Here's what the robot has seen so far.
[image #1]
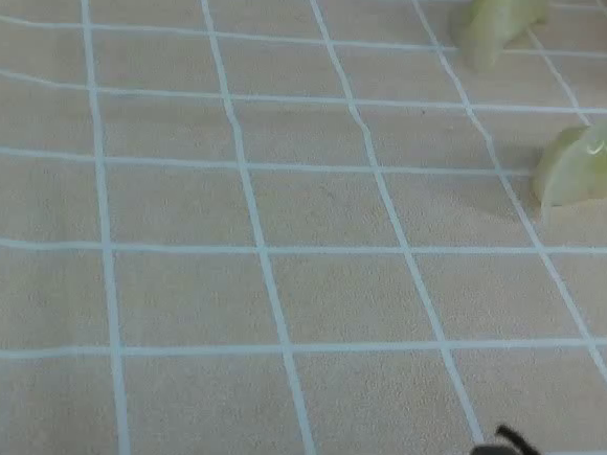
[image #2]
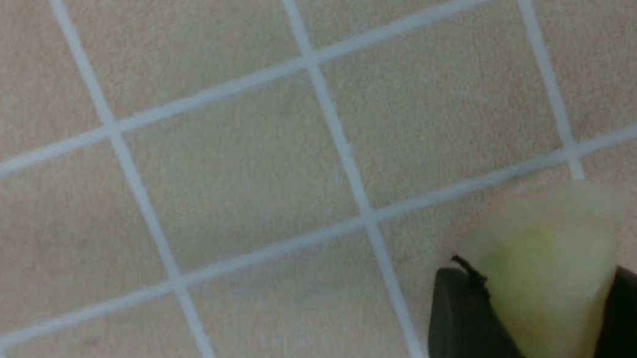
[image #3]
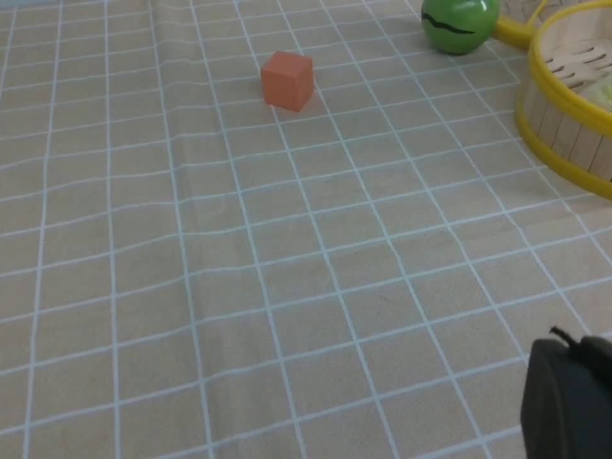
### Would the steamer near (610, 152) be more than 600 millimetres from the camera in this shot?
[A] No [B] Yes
[A]

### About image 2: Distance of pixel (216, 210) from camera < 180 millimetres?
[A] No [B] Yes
[B]

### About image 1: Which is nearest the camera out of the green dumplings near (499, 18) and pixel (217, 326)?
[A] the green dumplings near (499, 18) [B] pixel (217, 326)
[B]

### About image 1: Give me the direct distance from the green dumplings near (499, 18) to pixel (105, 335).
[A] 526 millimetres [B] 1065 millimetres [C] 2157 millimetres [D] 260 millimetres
[D]

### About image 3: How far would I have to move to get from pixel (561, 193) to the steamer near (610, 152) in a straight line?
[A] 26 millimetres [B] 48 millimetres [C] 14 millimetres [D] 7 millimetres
[B]

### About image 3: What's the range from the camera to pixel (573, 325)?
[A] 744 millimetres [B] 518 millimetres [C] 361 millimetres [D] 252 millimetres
[C]

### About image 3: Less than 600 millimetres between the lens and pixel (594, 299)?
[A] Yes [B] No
[A]

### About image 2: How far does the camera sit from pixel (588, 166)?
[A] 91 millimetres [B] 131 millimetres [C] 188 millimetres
[B]

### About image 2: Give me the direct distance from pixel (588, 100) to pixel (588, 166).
16 millimetres

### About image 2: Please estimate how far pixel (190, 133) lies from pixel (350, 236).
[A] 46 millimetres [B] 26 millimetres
[A]

